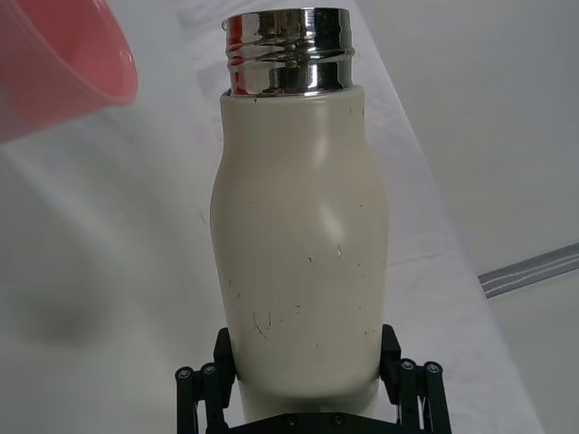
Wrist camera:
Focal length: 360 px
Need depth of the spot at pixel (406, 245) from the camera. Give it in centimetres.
56.7 cm

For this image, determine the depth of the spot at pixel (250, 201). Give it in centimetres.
11.5 cm

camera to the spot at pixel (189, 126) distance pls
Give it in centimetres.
49.0 cm

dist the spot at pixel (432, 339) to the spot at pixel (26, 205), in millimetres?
547 mm

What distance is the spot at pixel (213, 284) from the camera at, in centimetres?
37.0 cm

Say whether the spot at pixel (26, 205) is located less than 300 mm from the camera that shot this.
Yes

